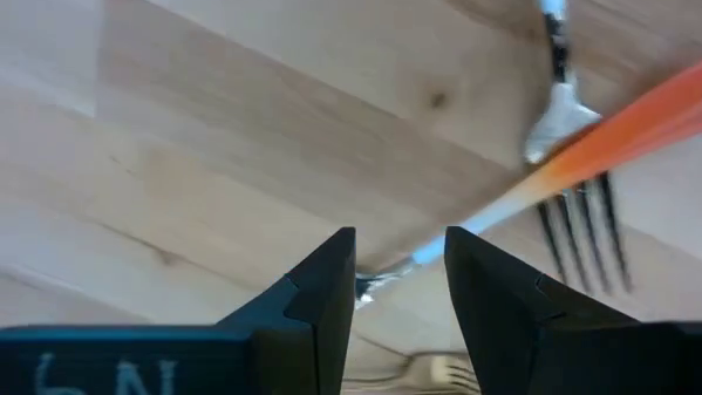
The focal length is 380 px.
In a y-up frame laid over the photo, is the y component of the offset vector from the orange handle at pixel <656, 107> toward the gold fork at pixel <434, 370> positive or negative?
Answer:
negative
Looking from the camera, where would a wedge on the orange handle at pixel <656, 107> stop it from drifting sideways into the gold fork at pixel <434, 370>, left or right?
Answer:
left
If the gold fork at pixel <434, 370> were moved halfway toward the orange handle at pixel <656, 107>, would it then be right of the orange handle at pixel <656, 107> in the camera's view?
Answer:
no
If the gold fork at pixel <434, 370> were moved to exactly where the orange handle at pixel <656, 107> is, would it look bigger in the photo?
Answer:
yes
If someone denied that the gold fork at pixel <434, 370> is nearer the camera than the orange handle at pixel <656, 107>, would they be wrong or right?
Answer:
right
